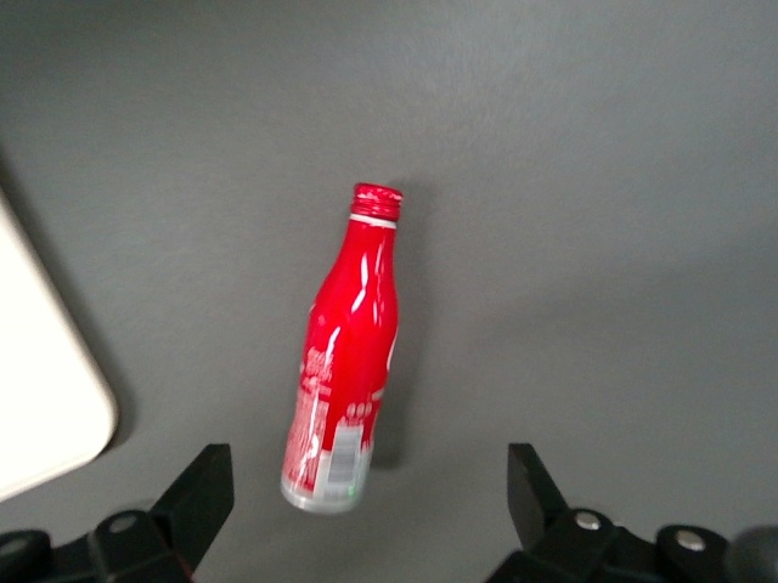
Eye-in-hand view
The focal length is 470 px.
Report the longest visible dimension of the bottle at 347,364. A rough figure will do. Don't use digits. Seven inches.
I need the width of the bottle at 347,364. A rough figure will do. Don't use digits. Two inches.
